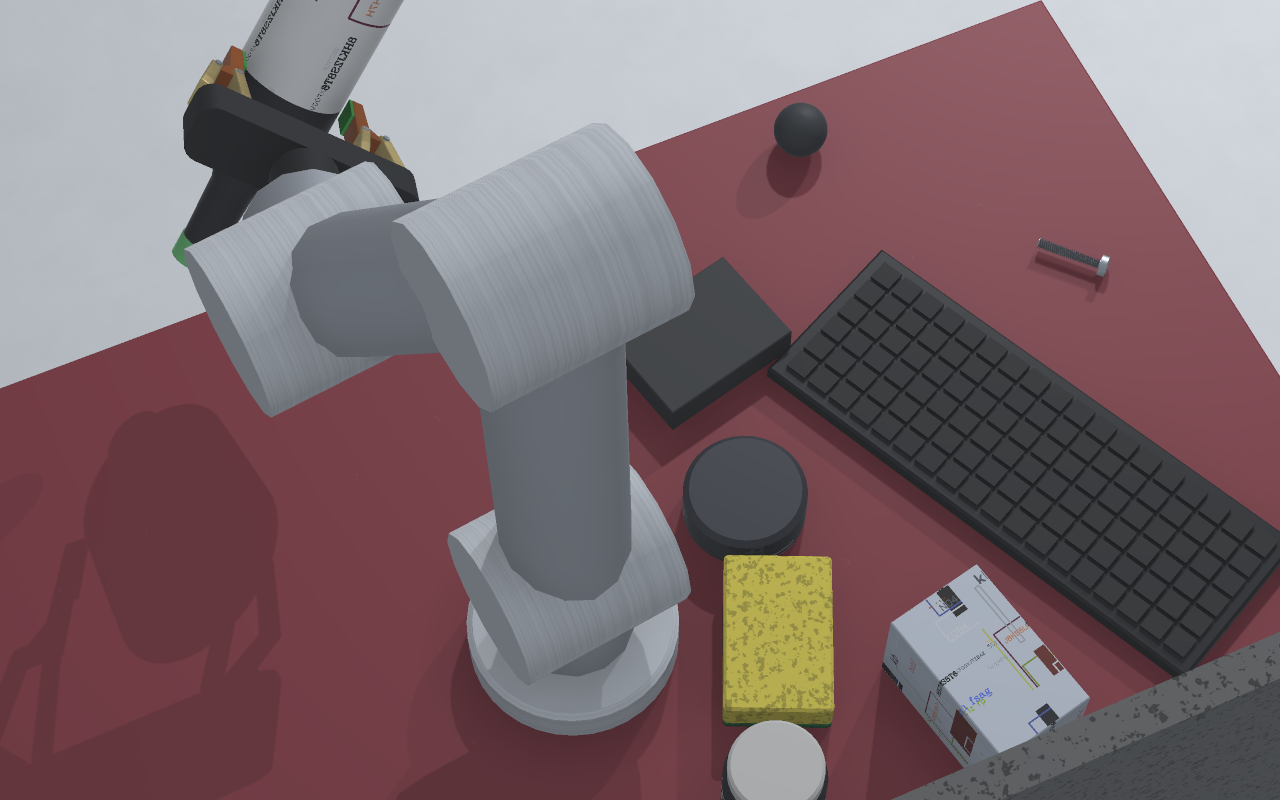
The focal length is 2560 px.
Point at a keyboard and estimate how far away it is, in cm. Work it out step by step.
Location: (1032, 464)
Edge pixels: (826, 308), (1239, 614)
Size in pixels = √((1239 - 826)² + (614 - 308)²) = 514 px
Actual size ≈ 35.7 cm
Depth = focal length × actual size / size in pixels = 2560 × 35.7 / 514 = 177.8 cm
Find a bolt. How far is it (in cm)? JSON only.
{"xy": [1076, 256], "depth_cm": 184.6}
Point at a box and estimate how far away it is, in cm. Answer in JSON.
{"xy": [979, 670], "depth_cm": 162.6}
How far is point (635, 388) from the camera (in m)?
1.810
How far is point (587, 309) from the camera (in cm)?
125.4
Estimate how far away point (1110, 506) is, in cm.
174.5
